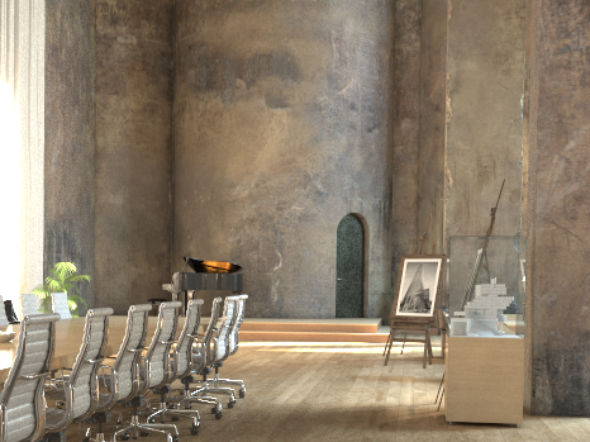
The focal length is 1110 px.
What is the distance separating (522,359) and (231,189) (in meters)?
15.4

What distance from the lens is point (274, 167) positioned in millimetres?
23970

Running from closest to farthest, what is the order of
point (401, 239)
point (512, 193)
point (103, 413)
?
point (103, 413) < point (512, 193) < point (401, 239)

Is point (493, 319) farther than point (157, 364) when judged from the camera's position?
Yes

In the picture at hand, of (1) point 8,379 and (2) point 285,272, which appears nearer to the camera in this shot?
(1) point 8,379

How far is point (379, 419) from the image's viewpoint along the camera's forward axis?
947 centimetres

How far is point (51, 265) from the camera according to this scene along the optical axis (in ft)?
70.4

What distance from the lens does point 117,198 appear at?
24.8m

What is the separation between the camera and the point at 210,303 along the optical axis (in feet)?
79.7

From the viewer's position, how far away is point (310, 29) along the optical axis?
79.3 feet

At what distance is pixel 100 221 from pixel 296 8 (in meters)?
6.21

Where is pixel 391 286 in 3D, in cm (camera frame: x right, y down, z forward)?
(216, 151, 2554)

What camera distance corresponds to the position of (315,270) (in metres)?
24.0

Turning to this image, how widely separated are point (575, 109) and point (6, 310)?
31.1ft

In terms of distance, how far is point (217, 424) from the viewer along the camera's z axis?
889cm

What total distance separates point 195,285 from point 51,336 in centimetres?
1745

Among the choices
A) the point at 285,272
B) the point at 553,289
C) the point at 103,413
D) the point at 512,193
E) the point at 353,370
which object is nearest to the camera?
the point at 103,413

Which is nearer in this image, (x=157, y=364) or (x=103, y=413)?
(x=103, y=413)

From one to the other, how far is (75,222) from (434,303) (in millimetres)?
10174

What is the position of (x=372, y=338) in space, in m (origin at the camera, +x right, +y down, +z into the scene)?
(1.45, 2.22, 21.10)

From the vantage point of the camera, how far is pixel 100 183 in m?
24.6

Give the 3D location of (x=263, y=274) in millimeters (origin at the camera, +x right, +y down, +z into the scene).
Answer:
(-668, 1141, 23869)

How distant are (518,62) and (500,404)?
895 cm
